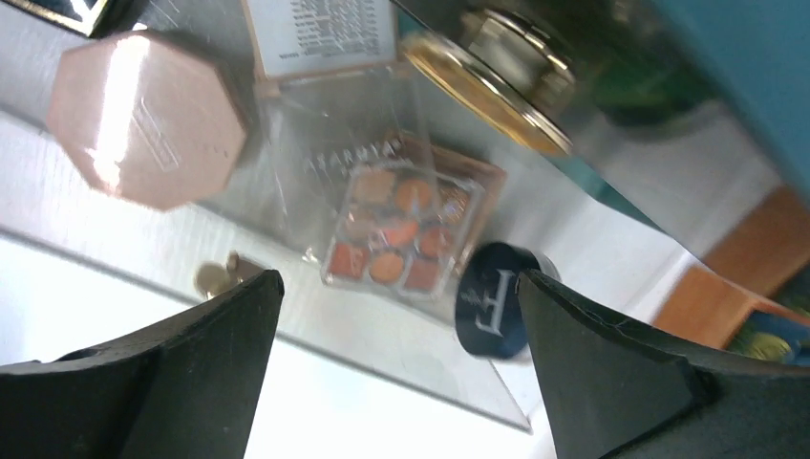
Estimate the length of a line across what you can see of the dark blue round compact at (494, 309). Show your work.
Actual span ≈ 6.5 cm
Opposite edges: (475, 356), (521, 248)
Span in pixels = √((521 - 475)² + (356 - 248)²) = 117 px
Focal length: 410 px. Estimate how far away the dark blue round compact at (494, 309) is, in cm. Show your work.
Distance from the camera = focal length · actual span / span in pixels = 410 · 6.5 / 117 = 22.8 cm
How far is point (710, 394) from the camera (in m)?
0.057
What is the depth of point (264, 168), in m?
0.203
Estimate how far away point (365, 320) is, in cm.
25.4
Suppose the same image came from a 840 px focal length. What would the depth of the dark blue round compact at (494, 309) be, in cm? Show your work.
Distance from the camera = focal length · actual span / span in pixels = 840 · 6.5 / 117 = 46.7 cm
